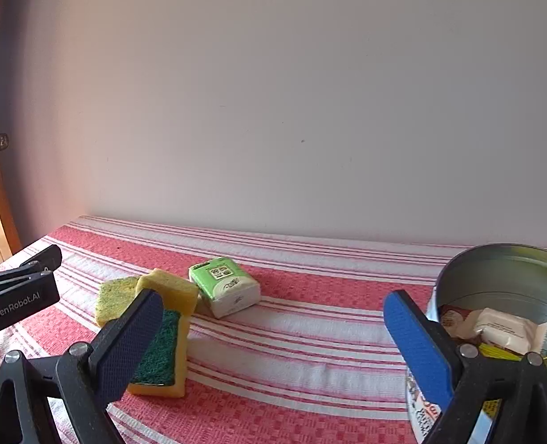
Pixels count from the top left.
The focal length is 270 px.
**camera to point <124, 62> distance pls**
363 mm

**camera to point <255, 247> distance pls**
374 mm

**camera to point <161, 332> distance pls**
182 mm

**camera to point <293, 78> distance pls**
323 mm

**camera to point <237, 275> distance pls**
258 mm

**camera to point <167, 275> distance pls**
224 mm

